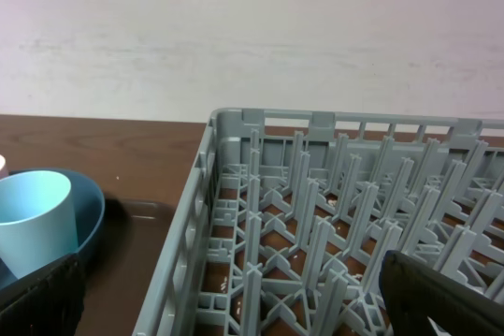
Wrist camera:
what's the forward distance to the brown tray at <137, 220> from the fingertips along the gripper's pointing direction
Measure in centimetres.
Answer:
23.0 cm from the fingertips.
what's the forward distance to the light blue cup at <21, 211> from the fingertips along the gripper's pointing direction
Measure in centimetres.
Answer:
16.8 cm from the fingertips.
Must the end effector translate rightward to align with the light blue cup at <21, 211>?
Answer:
No.
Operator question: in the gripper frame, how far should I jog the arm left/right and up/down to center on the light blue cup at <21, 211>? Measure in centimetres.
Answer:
It's 19.4 cm left and 8.5 cm down in the gripper's frame.
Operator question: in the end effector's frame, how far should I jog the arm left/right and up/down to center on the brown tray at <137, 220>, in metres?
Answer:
The in-plane displacement from the gripper axis to the brown tray at <137, 220> amounts to 0.106 m left and 0.137 m down.
